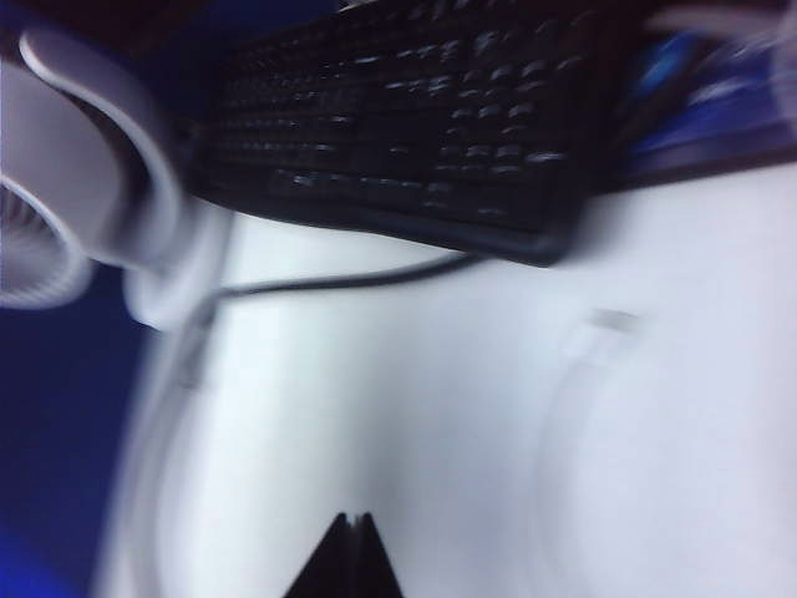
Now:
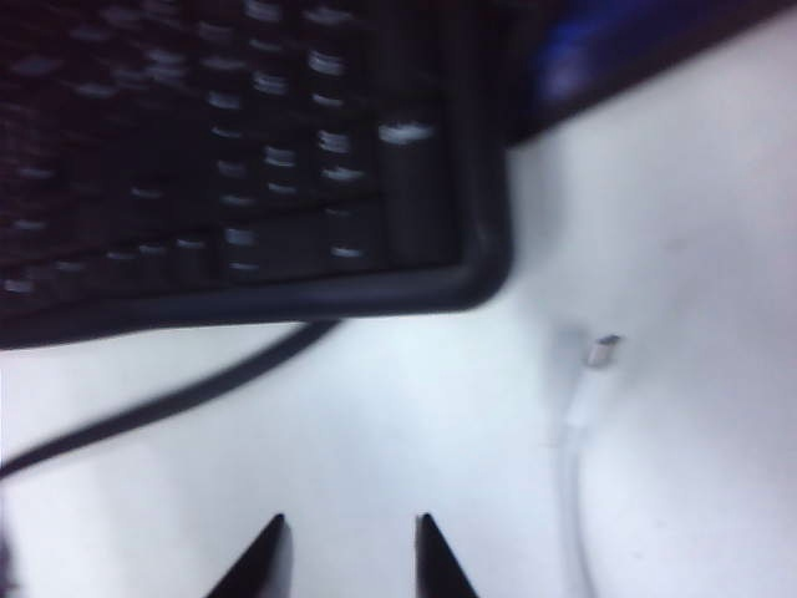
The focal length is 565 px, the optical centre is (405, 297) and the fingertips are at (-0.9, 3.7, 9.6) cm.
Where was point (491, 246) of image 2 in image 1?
[556, 233]
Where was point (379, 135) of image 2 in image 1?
[528, 157]
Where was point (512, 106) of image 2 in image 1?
[610, 169]
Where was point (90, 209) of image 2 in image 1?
[364, 150]
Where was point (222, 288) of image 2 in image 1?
[412, 215]
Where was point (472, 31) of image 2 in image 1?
[599, 119]
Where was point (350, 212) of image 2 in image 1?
[498, 191]
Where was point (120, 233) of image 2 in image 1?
[374, 168]
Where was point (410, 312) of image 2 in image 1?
[506, 257]
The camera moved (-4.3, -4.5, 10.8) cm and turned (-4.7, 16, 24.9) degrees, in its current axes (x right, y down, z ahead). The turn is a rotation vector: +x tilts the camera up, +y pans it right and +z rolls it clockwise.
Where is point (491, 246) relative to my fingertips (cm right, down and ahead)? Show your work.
In image 1: (556, 233)
Lens distortion: small
Without the rotation = (556, 233) rotated by (4.7, -16, -24.9) degrees = (350, 165)
Disparity in x = 350 - 491 = -141 px
Pixels from centre = 350 - 405 = -55 px
Depth = (focal length * move right - pixels from centre * move ahead) / disparity = (565 * (-4.3) - (-55) * 10.8) / (-141) = (-2429.5 - (-594)) / (-141) = -1835.5 / (-141) = 13.0 cm
Right of the camera = (x - centre x) * depth / focal length = (491 - 405) * 13.0 / 565 = 2.0 cm
Down from the camera = (y - centre y) * depth / focal length = (246 - 297) * 13.0 / 565 = -1.2 cm
From the fingertips = (right, down, depth) - fingertips = (2.0, -1.2, 13.0) - (-0.9, 3.7, 9.6) = (2.9, -4.9, 3.4) cm
Would closing now pinch that exact spot? no
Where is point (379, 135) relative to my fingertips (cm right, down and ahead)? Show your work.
In image 1: (528, 157)
Lens distortion: small
Without the rotation = (528, 157) rotated by (4.7, -16, -24.9) degrees = (293, 103)
Disparity in x = 293 - 379 = -86 px
Pixels from centre = 293 - 405 = -112 px
Depth = (focal length * move right - pixels from centre * move ahead) / disparity = (565 * (-4.3) - (-112) * 10.8) / (-86) = (-2429.5 - (-1209.6)) / (-86) = -1219.9 / (-86) = 14.2 cm
Right of the camera = (x - centre x) * depth / focal length = (379 - 405) * 14.2 / 565 = -0.7 cm
Down from the camera = (y - centre y) * depth / focal length = (135 - 297) * 14.2 / 565 = -4.1 cm
From the fingertips = (right, down, depth) - fingertips = (-0.7, -4.1, 14.2) - (-0.9, 3.7, 9.6) = (0.2, -7.8, 4.6) cm
Would closing now pinch that exact spot? no
